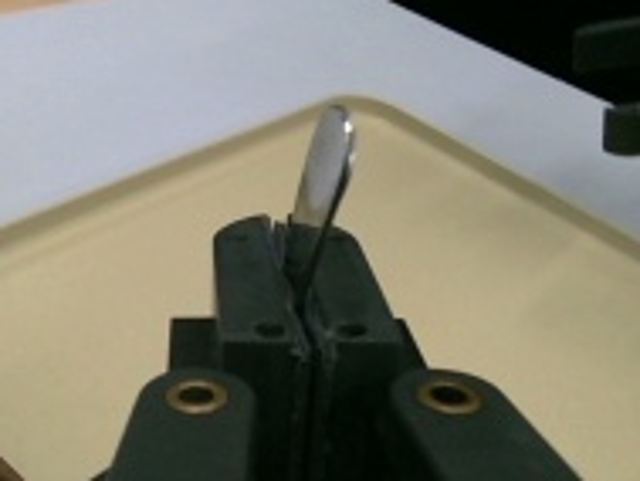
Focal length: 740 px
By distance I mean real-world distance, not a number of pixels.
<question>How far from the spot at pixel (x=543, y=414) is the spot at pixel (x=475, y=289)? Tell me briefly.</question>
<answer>approx 7.4 cm</answer>
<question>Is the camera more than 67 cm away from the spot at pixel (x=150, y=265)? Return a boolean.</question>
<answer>False</answer>
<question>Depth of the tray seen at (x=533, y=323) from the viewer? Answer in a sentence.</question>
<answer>It's 36.0 cm away.</answer>
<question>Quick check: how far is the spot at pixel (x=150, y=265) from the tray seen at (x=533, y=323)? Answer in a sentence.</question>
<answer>The distance is about 17.9 cm.</answer>
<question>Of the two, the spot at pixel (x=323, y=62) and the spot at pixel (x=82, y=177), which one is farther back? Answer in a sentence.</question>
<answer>I'd go with the spot at pixel (x=323, y=62).</answer>
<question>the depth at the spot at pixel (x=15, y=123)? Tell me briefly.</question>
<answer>38.0 cm.</answer>
